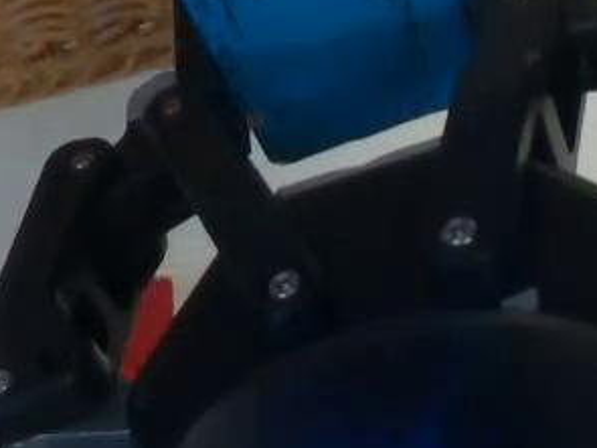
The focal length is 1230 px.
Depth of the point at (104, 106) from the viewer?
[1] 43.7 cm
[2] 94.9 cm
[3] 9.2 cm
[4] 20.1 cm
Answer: [1]
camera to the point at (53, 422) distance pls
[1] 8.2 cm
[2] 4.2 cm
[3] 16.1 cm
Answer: [3]
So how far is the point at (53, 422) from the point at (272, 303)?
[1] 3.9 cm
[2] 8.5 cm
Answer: [1]
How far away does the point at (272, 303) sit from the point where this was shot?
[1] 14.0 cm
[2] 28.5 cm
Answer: [1]
